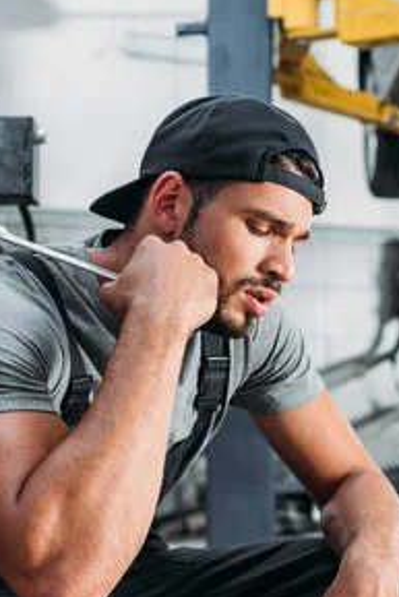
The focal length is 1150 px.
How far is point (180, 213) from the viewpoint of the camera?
55.1 inches

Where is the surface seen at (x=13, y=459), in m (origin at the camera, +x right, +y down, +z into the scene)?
(-0.19, 0.16, 1.17)

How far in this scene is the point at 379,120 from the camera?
4.19 m

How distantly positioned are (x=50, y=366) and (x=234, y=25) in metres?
1.94

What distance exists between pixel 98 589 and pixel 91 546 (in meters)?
0.05

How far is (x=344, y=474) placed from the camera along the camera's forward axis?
163cm

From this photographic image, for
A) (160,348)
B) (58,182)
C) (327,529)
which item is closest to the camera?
(160,348)

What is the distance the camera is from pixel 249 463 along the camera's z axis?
2921 millimetres

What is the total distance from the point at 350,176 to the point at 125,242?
5.43 meters

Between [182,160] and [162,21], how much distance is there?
199 inches

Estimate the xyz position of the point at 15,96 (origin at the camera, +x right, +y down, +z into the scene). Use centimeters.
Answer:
(-95, -105, 602)

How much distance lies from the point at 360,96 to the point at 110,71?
7.91 ft

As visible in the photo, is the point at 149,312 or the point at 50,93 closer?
the point at 149,312

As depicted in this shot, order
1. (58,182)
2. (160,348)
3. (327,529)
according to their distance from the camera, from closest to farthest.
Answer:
(160,348), (327,529), (58,182)

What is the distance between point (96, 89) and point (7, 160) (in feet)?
12.9

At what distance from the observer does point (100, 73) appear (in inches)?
242

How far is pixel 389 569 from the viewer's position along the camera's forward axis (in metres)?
1.36

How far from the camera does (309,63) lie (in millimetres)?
3722

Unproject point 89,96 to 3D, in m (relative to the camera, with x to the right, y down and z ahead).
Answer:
(-0.58, -1.07, 6.13)

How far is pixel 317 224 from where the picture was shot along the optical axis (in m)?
6.57

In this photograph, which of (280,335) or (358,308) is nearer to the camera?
(280,335)

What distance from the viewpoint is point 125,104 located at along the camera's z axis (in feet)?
20.3

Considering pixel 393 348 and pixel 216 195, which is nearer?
pixel 216 195
